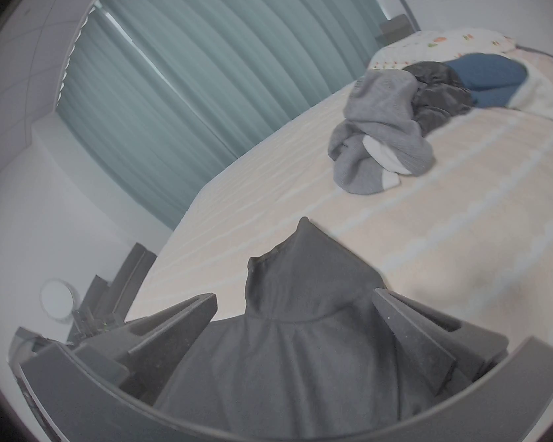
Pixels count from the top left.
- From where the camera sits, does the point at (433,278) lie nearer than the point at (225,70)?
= Yes.
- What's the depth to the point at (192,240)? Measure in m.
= 0.642
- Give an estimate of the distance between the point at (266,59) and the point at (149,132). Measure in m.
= 1.322
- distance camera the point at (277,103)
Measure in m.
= 1.162
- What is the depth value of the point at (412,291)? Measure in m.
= 0.126
